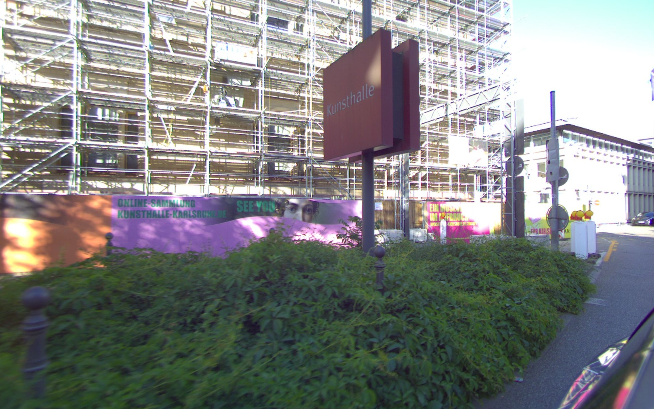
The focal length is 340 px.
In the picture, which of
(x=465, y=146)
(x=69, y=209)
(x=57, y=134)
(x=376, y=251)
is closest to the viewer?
(x=376, y=251)

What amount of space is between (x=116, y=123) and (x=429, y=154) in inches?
741

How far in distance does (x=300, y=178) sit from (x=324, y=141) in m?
14.9

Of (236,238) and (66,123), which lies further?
(66,123)

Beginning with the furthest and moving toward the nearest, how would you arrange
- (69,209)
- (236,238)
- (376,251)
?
1. (236,238)
2. (69,209)
3. (376,251)

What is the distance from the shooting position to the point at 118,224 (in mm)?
9704

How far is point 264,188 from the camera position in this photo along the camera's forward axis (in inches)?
740

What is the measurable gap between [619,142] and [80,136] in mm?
63823

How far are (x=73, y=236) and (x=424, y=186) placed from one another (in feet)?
64.6

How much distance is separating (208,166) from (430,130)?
43.3ft

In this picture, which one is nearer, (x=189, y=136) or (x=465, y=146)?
(x=189, y=136)

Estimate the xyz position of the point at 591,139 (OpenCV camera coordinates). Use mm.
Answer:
(35505, -7709, 44703)

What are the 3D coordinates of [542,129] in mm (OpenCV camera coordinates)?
(27092, -8436, 41615)

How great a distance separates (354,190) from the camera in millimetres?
18072

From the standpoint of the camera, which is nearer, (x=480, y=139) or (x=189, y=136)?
(x=189, y=136)

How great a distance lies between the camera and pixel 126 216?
982 centimetres

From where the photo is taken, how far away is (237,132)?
18.4 m

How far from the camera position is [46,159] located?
49.3ft

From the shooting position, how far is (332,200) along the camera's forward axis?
2052 cm

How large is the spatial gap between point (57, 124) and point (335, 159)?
15.9 meters

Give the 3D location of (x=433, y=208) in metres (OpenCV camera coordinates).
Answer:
(5.11, 0.37, 15.58)

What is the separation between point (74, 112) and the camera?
15526 millimetres

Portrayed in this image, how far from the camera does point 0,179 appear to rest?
1296cm
